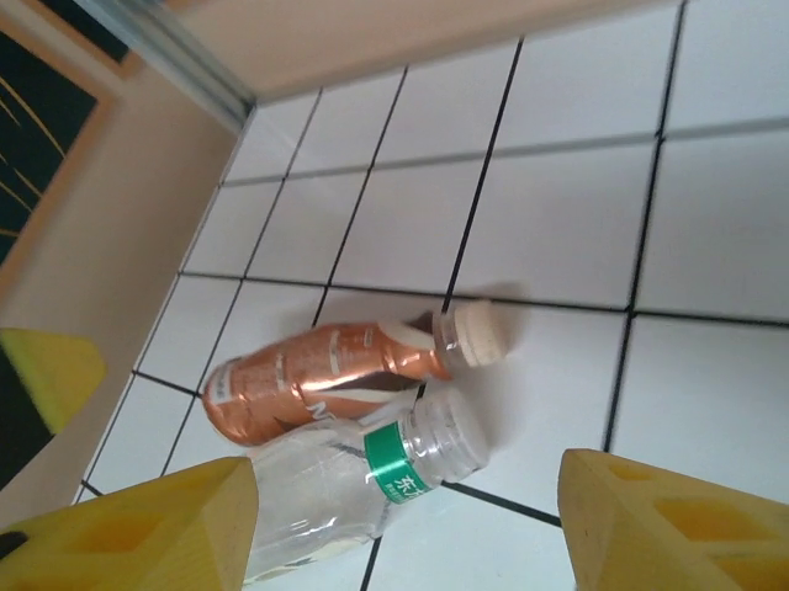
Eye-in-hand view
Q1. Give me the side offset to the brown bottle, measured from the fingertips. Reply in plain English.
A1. Close to 3.2 cm left.

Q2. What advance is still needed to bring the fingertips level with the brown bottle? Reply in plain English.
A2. Approx. 13.4 cm.

